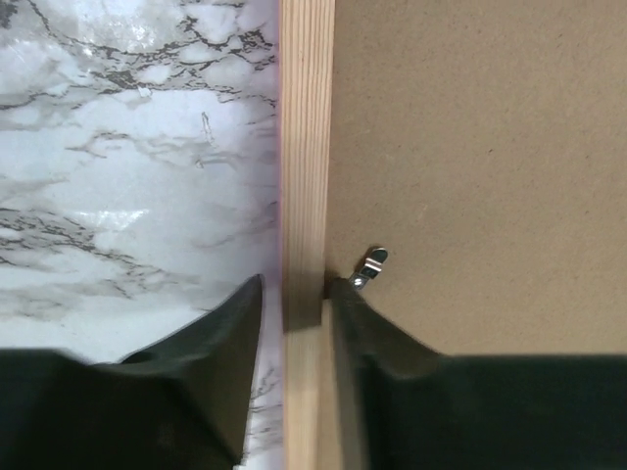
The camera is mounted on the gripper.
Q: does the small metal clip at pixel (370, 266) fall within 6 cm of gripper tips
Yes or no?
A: yes
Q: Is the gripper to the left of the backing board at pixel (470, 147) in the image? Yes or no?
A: yes
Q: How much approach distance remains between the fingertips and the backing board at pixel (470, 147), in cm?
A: 4.0 cm
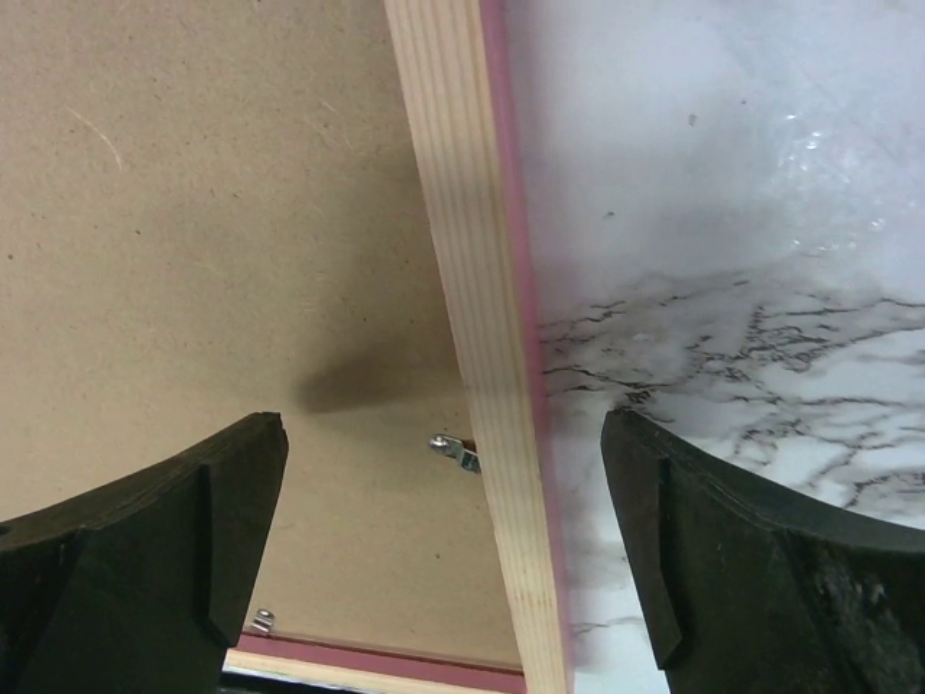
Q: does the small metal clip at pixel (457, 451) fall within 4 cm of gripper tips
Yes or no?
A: yes
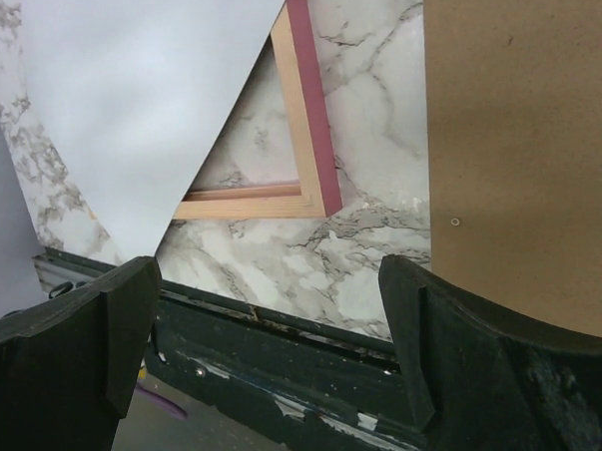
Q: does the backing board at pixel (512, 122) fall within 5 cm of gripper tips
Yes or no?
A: no
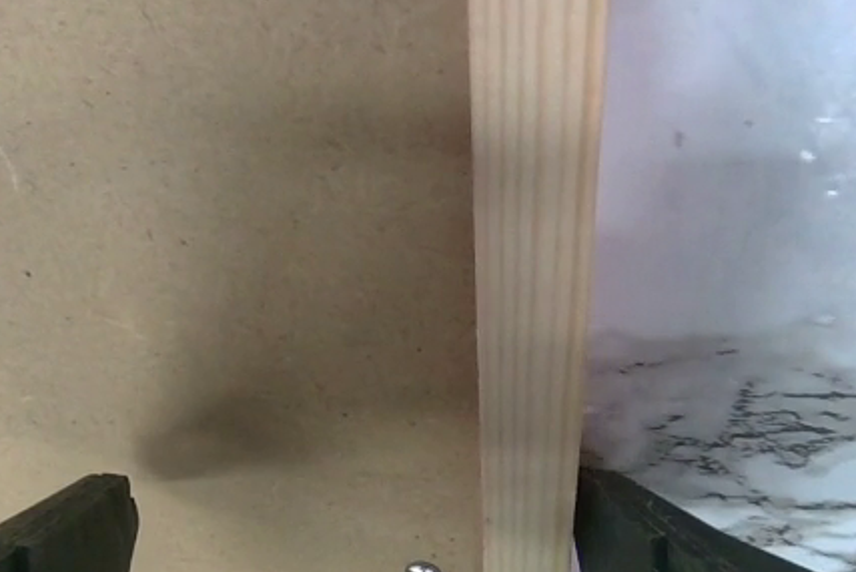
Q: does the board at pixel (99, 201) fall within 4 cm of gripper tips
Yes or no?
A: no
